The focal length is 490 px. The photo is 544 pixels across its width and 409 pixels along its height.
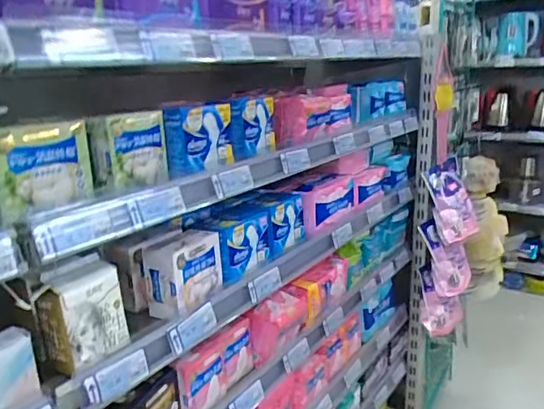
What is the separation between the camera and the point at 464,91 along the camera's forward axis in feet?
5.402

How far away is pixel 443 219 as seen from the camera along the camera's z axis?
4.779 ft

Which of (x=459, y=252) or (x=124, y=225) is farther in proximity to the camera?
(x=459, y=252)

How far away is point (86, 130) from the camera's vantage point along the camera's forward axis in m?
0.599

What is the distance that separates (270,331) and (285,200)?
9.93 inches

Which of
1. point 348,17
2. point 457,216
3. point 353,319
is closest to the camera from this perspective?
point 348,17

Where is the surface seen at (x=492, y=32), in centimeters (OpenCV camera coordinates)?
(74.6, -58.2, 173.2)

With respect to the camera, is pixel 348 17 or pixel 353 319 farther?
pixel 353 319

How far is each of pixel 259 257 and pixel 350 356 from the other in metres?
0.596

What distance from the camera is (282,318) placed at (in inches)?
37.89

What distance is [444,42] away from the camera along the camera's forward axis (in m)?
1.493

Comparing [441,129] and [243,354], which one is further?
[441,129]

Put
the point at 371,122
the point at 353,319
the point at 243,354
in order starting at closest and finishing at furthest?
the point at 243,354 → the point at 371,122 → the point at 353,319

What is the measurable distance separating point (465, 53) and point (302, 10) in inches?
36.75

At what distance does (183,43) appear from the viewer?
0.645 meters

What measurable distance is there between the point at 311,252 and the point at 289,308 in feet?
0.400

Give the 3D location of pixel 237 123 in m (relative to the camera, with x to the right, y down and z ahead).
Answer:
(-0.057, -0.131, 0.801)

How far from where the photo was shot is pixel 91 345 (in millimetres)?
604

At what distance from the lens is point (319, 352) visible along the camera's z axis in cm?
118.6

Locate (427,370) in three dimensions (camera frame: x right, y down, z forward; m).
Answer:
(0.588, 0.629, 1.921)

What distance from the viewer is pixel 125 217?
596 millimetres

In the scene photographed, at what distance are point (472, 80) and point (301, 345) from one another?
44.96 inches

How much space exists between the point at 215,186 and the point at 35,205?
0.272 m
